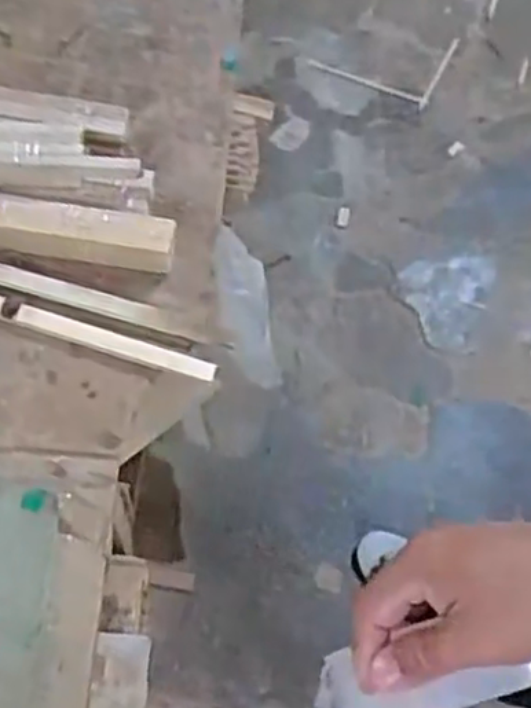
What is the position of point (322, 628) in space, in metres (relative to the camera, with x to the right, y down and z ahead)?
(0.088, 0.421, 1.310)

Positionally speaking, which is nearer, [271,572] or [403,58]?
[271,572]

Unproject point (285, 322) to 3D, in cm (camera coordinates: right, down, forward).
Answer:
(3.4, -5.3, 153.3)

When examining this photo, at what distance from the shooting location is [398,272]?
1.622m

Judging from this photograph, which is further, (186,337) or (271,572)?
(271,572)

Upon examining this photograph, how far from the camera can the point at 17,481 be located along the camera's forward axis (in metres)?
0.553

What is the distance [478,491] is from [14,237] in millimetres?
1036

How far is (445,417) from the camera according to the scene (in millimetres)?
1489

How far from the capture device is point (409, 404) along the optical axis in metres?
1.494

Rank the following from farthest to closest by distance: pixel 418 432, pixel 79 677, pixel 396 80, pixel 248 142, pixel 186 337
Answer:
pixel 396 80, pixel 418 432, pixel 248 142, pixel 186 337, pixel 79 677

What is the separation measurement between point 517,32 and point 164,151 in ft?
4.473

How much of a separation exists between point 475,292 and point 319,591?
61.8cm

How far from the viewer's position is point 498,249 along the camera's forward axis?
166.2 centimetres

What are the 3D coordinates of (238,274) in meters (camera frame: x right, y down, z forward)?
(-0.037, -0.107, 1.200)

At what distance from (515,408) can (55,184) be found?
1071mm

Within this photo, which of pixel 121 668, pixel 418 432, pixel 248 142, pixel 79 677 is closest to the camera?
pixel 79 677

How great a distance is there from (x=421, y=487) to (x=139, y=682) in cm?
65.1

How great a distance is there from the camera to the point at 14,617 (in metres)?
0.523

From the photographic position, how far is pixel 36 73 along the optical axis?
717 millimetres

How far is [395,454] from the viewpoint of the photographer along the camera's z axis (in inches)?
56.99

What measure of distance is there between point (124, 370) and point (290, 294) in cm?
97.4

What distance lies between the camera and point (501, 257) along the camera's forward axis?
1651 millimetres

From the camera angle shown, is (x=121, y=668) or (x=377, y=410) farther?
(x=377, y=410)
